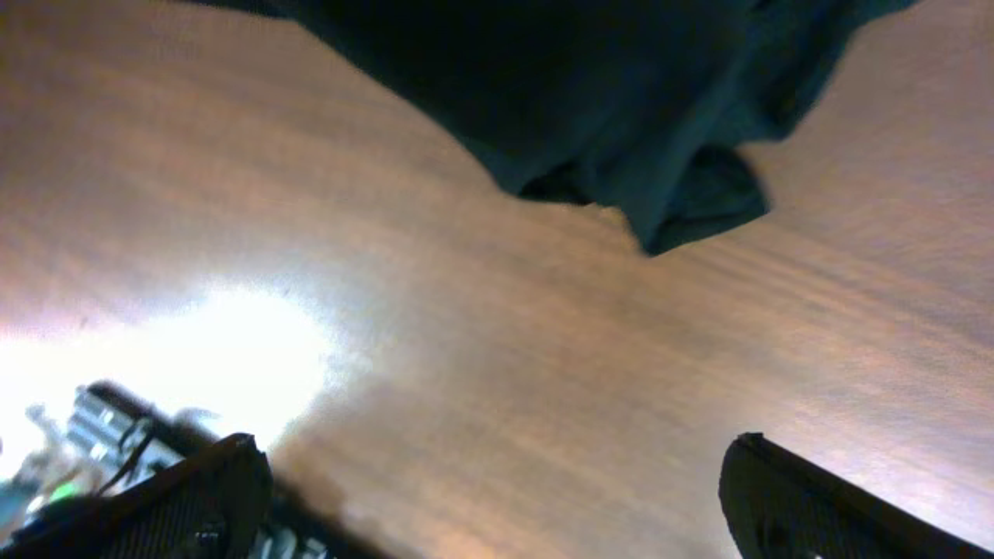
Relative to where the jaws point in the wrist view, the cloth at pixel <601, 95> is 4.2 cm up.
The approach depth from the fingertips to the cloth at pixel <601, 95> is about 29.2 cm.
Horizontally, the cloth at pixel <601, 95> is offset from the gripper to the right.
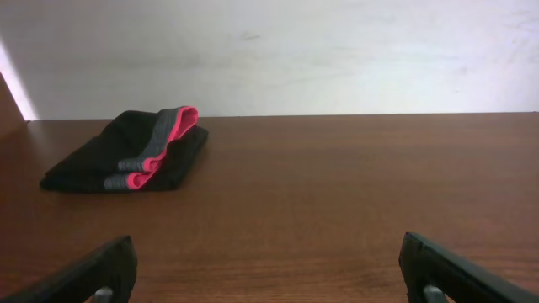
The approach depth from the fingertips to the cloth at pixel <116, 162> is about 28.1 cm.
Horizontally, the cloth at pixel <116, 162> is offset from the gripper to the left.
